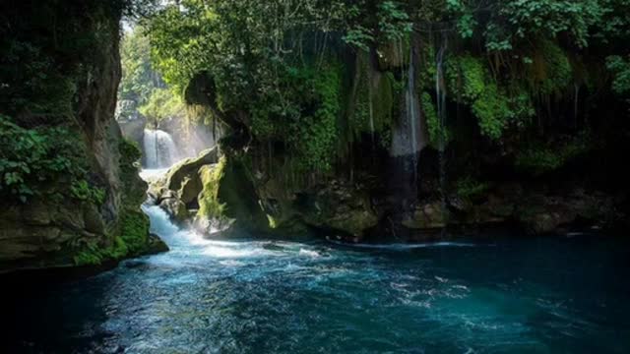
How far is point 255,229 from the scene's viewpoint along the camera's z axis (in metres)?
15.5

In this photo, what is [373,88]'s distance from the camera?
13.5 metres

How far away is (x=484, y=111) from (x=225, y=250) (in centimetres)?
744

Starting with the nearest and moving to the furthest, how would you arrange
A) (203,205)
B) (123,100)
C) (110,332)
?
(110,332) → (203,205) → (123,100)

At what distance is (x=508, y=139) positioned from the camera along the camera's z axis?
13.7 meters

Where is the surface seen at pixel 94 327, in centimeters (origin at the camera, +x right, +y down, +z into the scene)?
(-314, 216, 745)

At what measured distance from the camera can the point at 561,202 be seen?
48.1ft

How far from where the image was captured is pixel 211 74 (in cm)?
1364

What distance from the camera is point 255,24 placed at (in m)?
12.4

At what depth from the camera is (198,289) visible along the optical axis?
9.47m

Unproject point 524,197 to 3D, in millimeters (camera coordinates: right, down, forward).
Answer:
(5847, 564, 14602)

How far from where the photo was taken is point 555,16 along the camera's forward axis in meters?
12.0

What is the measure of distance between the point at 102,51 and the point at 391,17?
6645 mm

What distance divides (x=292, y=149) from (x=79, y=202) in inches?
272

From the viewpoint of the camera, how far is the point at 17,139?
20.1 ft

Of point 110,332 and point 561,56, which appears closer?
point 110,332

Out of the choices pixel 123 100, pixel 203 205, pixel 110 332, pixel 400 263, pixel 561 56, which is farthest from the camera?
pixel 123 100

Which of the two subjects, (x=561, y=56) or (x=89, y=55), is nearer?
(x=89, y=55)

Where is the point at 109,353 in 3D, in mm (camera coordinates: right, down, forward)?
(-2574, 2216, 6551)

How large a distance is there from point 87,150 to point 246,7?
5.74 metres

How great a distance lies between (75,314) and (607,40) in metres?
13.3

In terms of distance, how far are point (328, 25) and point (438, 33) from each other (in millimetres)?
3061
